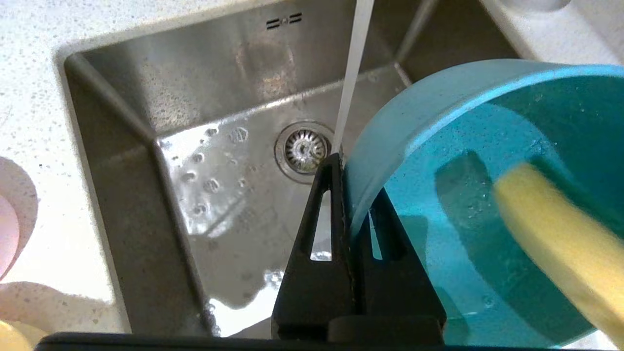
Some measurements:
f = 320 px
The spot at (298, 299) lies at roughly 7.4 cm from the camera.
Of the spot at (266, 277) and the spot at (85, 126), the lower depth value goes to the spot at (85, 126).
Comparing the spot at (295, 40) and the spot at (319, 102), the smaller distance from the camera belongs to the spot at (295, 40).
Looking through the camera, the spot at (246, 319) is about 46.1 cm away.
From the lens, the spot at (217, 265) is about 48.1 cm away.
